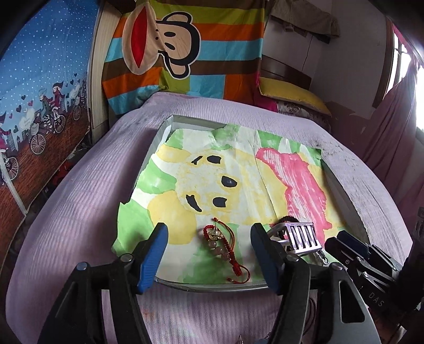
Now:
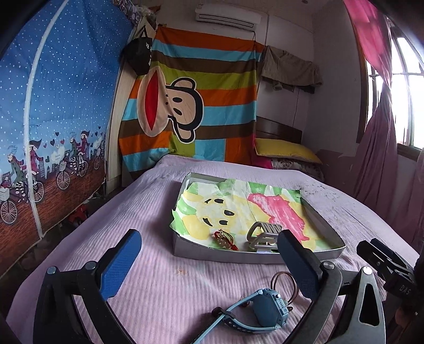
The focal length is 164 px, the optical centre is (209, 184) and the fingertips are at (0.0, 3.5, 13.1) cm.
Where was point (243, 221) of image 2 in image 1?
[250, 198]
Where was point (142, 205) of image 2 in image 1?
[90, 182]
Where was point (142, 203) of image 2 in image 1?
[91, 178]
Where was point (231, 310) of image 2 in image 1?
out of view
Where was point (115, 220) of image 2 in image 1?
[51, 221]
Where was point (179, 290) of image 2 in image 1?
out of view
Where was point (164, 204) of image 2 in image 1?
[123, 176]
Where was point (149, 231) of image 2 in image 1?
[91, 242]
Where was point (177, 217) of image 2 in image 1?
[135, 209]
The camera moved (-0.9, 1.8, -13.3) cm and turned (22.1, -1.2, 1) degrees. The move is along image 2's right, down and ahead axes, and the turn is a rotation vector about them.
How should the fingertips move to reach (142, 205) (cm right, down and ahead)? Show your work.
Same point in image 1: (90, 182)
Lens distortion: too large to triangulate
Estimated depth ≈ 26.9 cm
Right of the camera ≈ -11.7 cm
Down from the camera ≈ 3.7 cm
From the fingertips = (right, down, depth) - fingertips = (-11.7, 3.7, 26.9) - (0.0, 3.5, 13.1) = (-11.7, 0.2, 13.8) cm
Would the fingertips close on that exact spot? no
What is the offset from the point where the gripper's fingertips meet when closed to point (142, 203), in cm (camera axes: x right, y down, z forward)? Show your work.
Same point in image 1: (91, 178)
Lens distortion: too large to triangulate
Estimated depth ≈ 27.4 cm
Right of the camera ≈ -11.9 cm
Down from the camera ≈ 3.4 cm
From the fingertips = (right, down, depth) - fingertips = (-11.9, 3.4, 27.4) - (0.0, 3.5, 13.1) = (-11.9, -0.1, 14.3) cm
Would the fingertips close on that exact spot? no
